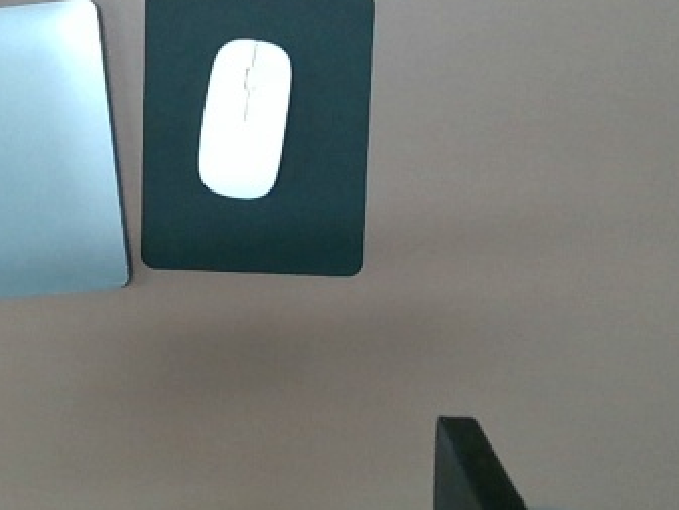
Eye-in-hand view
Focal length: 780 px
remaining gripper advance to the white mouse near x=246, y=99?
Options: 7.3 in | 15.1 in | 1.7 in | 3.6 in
15.1 in
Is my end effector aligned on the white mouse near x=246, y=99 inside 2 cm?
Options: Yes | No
No
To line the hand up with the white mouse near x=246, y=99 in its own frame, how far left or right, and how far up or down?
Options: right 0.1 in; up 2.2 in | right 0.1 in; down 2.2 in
right 0.1 in; up 2.2 in
